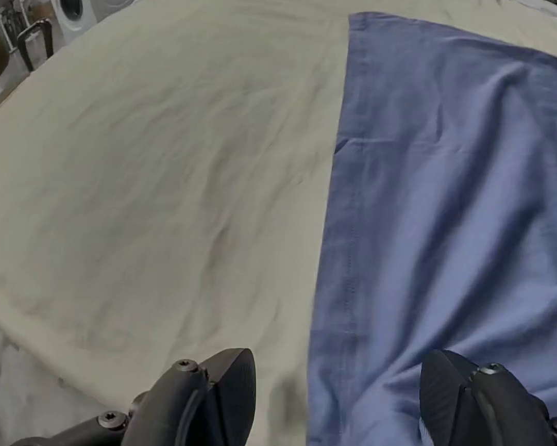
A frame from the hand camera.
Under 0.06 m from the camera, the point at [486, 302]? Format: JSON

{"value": false}

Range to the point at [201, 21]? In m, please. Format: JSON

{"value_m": 0.410}

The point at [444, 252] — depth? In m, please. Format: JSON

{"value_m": 0.146}

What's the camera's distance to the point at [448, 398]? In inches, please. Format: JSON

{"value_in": 2.8}

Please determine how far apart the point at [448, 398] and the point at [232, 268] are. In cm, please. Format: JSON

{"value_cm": 12.3}

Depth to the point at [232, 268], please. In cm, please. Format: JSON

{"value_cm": 16.2}

